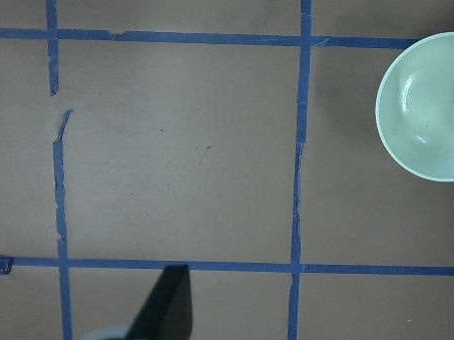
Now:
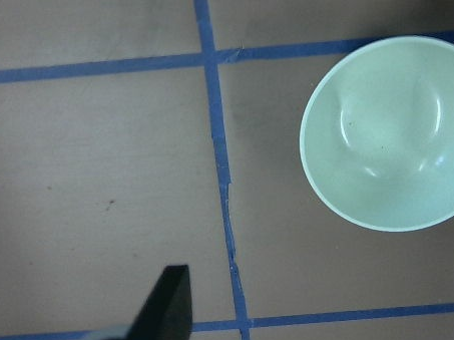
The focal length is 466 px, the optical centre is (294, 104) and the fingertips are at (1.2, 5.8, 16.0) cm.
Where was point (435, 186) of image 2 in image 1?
out of view
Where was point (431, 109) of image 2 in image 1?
out of view
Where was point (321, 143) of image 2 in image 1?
[385, 113]
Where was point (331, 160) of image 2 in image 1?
[390, 128]
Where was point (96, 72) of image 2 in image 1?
[218, 42]
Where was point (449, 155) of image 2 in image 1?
out of view
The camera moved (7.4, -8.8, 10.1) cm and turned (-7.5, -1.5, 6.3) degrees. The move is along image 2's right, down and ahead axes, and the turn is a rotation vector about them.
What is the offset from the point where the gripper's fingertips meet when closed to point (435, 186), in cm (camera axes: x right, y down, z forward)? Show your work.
In image 1: out of view, so can't triangulate
Depth by eye ≈ 34.2 cm
Right of the camera = (x - centre x) × depth / focal length = (435 - 294) × 34.2 / 466 = 10.3 cm
Down from the camera = (y - centre y) × depth / focal length = (186 - 104) × 34.2 / 466 = 6.0 cm
From the fingertips = (right, down, depth) - fingertips = (10.3, 6.0, 34.2) - (1.2, 5.8, 16.0) = (9.1, 0.2, 18.2) cm
Is that point where the fingertips would close? no
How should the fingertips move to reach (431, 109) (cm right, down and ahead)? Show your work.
In image 1: out of view, so can't triangulate
Depth by eye ≈ 34.9 cm
Right of the camera = (x - centre x) × depth / focal length = (431 - 294) × 34.9 / 466 = 10.3 cm
Down from the camera = (y - centre y) × depth / focal length = (109 - 104) × 34.9 / 466 = 0.4 cm
From the fingertips = (right, down, depth) - fingertips = (10.3, 0.4, 34.9) - (1.2, 5.8, 16.0) = (9.1, -5.4, 18.9) cm
Is that point where the fingertips would close? no
